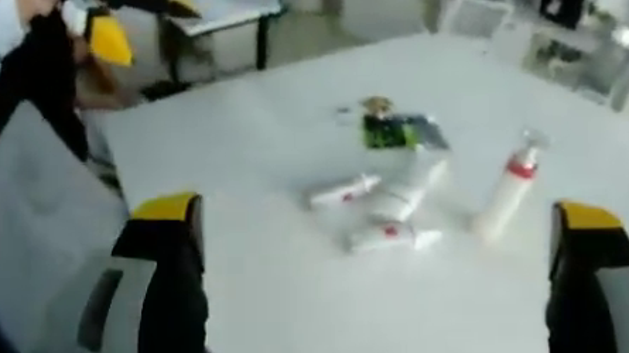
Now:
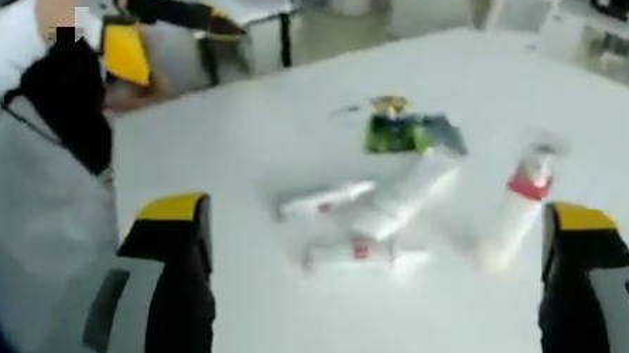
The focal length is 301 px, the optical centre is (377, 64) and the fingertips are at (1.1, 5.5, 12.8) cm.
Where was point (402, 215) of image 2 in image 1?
[413, 201]
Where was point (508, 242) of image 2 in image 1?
[500, 217]
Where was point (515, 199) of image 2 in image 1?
[509, 180]
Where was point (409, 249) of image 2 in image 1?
[425, 228]
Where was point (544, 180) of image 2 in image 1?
[531, 164]
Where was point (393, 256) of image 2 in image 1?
[415, 234]
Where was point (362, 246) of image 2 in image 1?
[390, 227]
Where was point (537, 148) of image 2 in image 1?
[527, 142]
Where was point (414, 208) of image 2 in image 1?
[420, 195]
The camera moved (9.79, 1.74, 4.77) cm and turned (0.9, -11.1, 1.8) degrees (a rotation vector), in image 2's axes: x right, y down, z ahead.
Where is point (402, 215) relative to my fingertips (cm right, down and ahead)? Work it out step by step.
Match in image 1: (413, 201)
Lens distortion: noticeable, but triangulation still works here
With the camera's turn undone = (413, 201) rotated by (-0.9, 11.1, -1.8) degrees = (480, 211)
Shift in x = 480 - 402 = 78 px
Pixels from centre = 480 - 377 = 103 px
Depth = (focal length * move right - pixels from centre * move ahead) / shift = (301 * 9.79 - 103 * 4.77) / 78 = (2946.79 - 491.31) / 78 = 2455.48 / 78 = 31.5 cm
Right of the camera ~ 2.9 cm
Down from the camera ~ 17.5 cm
Offset = (right, down, depth) - fingertips = (2.9, 17.5, 31.5) - (1.1, 5.5, 12.8) = (1.8, 12.0, 18.7) cm
Between the fingers? no
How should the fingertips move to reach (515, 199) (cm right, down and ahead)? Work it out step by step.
Match in image 1: (509, 180)
Lens distortion: too large to triangulate
Depth ~ 22.2 cm
Right of the camera ~ 11.9 cm
Down from the camera ~ 11.8 cm
Offset = (right, down, depth) - fingertips = (11.9, 11.8, 22.2) - (1.1, 5.5, 12.8) = (10.8, 6.3, 9.4) cm
Between the fingers? no
